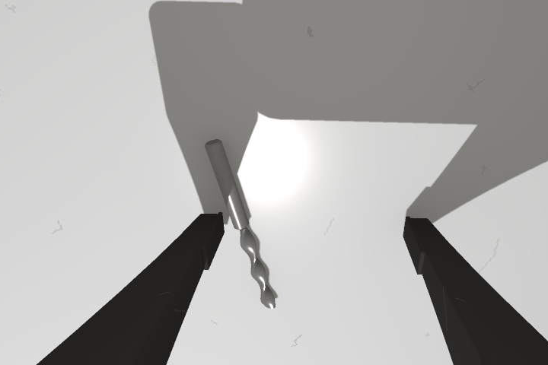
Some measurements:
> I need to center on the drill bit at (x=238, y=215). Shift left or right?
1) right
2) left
2
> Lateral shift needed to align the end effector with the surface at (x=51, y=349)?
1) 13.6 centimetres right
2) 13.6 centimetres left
2
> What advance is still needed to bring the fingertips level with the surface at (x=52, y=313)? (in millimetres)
6 millimetres
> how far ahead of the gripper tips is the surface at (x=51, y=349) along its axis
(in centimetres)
0.7 centimetres
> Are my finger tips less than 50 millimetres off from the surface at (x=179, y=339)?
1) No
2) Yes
1
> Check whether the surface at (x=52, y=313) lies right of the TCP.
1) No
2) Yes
1
